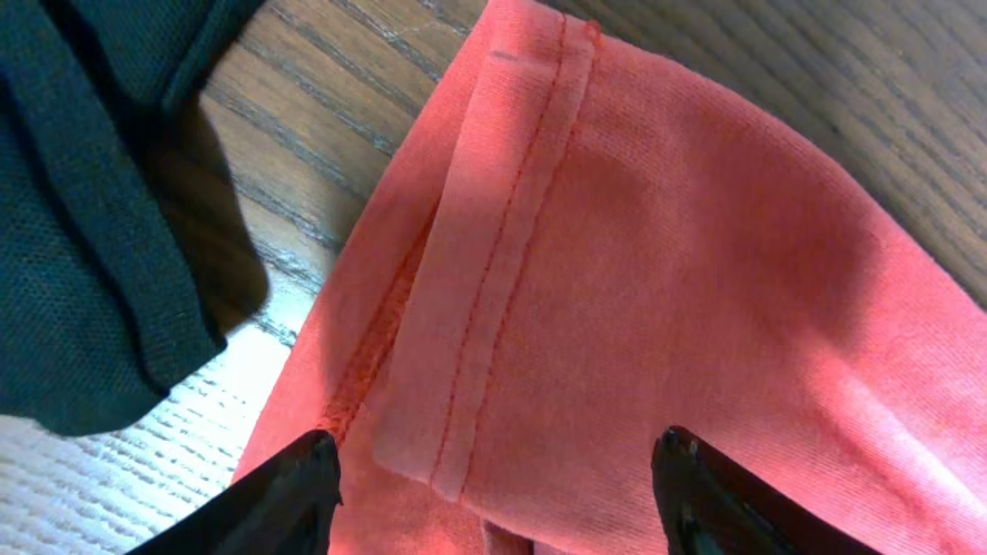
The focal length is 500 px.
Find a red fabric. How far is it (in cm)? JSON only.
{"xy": [625, 272], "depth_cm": 10.5}
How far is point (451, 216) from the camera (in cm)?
9.7
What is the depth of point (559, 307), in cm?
10.3
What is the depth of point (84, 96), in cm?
8.2
